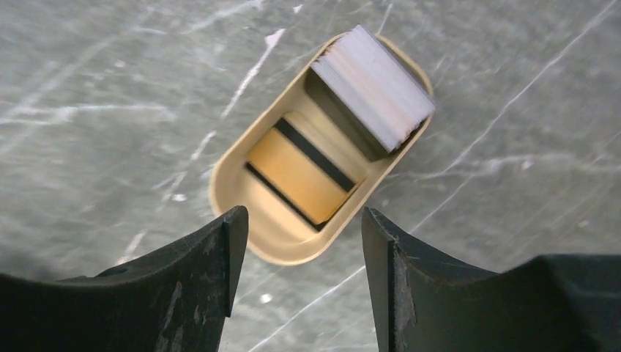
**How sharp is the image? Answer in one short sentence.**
The image is rather soft and blurry, especially toward the edges.

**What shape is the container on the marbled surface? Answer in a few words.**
A long oval with rounded ends

**The surface at (567, 49) and the tan oval tray located at (234, 183): distance? Use cm. A rough figure will do.**
35 cm

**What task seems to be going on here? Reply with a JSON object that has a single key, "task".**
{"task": "placing items into a container or picking them out of it with a gripper"}

**What's the z-distance of the tan oval tray located at (234, 183) from the camera? Use cm. A rough figure will do.**
26 cm

